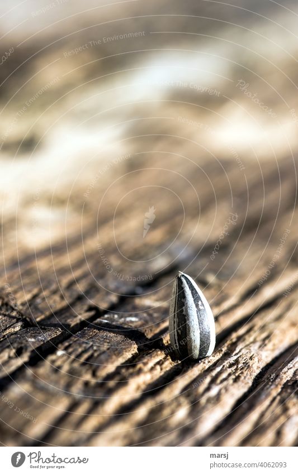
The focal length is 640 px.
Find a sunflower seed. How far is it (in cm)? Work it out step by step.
Position in the image: (191, 320)
Opposite edges: (180, 271), (197, 358)
Size in pixels = √((197 − 180)² + (358 − 271)²) = 89 px
Real size ≈ 1.3 cm
Depth = focal length × real size / size in pixels = 640 × 1.3 / 89 = 9.3 cm
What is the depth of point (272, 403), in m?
0.09
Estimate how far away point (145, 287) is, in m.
0.11
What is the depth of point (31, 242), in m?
0.12
